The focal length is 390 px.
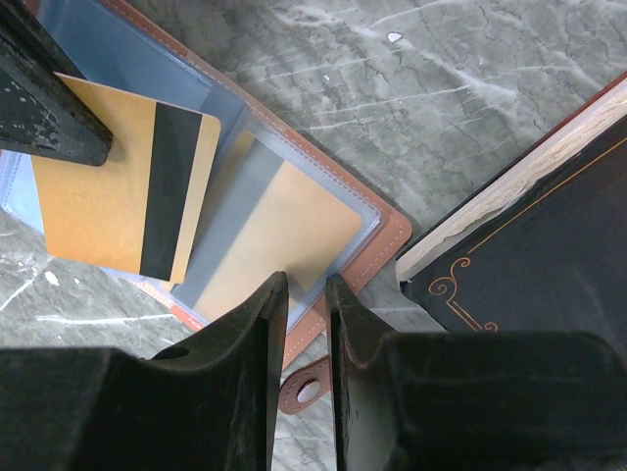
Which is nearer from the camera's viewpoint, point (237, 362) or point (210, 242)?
point (237, 362)

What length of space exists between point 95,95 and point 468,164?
116mm

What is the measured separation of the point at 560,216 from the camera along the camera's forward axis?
0.363 ft

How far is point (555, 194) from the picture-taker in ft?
0.354

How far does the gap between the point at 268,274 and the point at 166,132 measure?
68 millimetres

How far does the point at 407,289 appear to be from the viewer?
0.409 feet

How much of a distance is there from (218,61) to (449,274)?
0.107 metres

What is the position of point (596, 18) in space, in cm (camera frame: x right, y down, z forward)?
(7.7, -6.0, 10.7)

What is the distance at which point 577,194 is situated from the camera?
0.107 m

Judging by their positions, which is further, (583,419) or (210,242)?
(210,242)

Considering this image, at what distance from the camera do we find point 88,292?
19.1 cm

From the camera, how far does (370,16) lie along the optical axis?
0.120 metres

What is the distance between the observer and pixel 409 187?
13.6 centimetres

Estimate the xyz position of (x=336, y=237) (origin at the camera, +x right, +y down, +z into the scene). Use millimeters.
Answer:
(6, 2, 146)

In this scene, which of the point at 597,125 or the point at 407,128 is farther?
the point at 407,128

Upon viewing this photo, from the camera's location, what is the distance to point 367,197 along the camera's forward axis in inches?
5.46

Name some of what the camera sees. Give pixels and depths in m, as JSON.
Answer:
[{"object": "orange-gold card", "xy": [108, 186], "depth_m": 0.129}, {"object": "black book", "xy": [549, 244], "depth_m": 0.115}]

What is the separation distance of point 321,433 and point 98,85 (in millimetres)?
175
